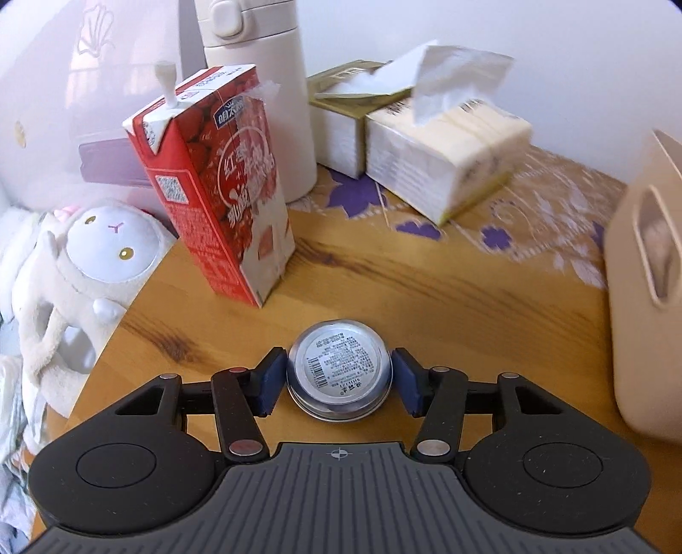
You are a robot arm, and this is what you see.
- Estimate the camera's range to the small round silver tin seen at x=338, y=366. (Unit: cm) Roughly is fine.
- 13 centimeters.
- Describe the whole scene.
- A black gripper has its two fingers on either side of a small round metal tin with a printed label, over a wooden table. Behind it are a red drink carton, a pale bottle and two tissue packs on a patterned cloth, with a beige container at the right edge. Pale plush toys and some fabric can be seen beyond the table on the left.
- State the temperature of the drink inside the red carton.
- Can't tell from the photo.
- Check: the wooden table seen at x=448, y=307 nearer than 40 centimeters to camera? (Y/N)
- Y.
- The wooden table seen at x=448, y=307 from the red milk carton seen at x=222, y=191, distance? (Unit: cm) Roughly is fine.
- 14 centimeters.
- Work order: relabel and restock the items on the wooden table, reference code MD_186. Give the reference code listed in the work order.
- The work order's reference code is MD_186.
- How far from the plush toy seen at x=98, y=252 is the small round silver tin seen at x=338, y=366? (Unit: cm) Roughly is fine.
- 34 centimeters.
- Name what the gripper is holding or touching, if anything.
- A small round silver tin.
